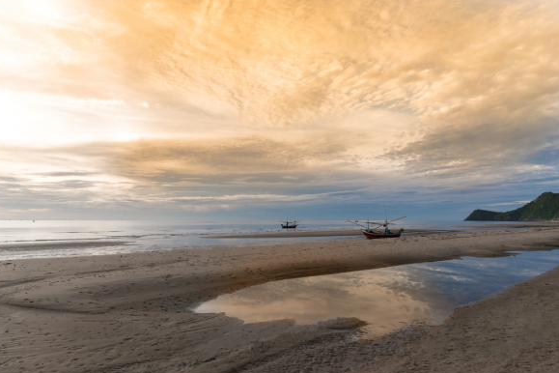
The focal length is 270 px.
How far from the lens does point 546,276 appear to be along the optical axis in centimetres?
1871

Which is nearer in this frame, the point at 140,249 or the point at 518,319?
the point at 518,319

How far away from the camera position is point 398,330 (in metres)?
10.3

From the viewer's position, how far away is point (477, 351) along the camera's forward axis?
26.2ft

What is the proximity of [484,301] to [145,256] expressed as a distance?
1193 inches

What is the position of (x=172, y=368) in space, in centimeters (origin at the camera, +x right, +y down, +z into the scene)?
(-302, 516, 752)

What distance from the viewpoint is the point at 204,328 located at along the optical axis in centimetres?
1067

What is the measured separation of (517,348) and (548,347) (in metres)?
0.84

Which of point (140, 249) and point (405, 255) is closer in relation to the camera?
point (405, 255)

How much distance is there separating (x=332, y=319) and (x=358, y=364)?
4.19 meters

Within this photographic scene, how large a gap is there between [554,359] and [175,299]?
15373mm

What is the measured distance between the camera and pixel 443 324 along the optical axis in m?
10.8

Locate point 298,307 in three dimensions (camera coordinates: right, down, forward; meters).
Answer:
(0.98, 6.16, 13.47)

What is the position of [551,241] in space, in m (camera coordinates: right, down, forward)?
(45.21, 9.17, 44.31)

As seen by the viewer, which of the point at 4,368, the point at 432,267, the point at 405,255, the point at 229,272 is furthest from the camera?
the point at 405,255

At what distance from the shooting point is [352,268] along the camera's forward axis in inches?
963

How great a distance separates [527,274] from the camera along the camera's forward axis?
20.4 meters

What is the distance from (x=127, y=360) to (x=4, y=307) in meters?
9.82

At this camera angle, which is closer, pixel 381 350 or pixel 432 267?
pixel 381 350

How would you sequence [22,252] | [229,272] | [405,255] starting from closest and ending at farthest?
[229,272], [405,255], [22,252]

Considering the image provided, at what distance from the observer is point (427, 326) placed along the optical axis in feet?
35.1

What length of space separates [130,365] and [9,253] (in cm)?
4229

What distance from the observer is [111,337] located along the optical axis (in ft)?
31.4
